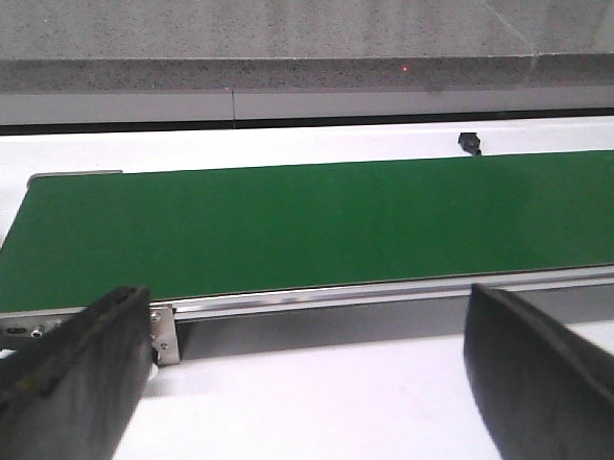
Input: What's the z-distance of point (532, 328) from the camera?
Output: About 8.8 centimeters
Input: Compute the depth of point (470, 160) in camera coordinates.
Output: About 49.0 centimeters
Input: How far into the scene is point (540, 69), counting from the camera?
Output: About 63.7 centimeters
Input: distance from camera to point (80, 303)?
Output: About 35.7 centimeters
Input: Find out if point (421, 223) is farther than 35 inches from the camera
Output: No
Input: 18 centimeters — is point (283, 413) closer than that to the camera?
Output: No
